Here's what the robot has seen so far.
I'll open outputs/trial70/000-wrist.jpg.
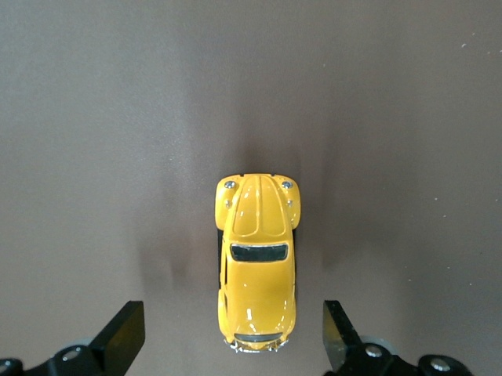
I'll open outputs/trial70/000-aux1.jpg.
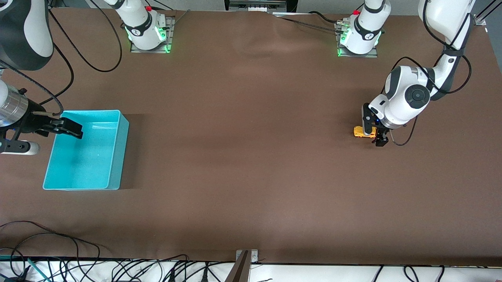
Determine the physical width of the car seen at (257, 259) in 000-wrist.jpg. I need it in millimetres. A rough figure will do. 42 mm
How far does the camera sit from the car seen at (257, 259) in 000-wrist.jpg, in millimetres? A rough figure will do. 153 mm
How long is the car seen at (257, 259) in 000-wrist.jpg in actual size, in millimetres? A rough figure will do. 101 mm
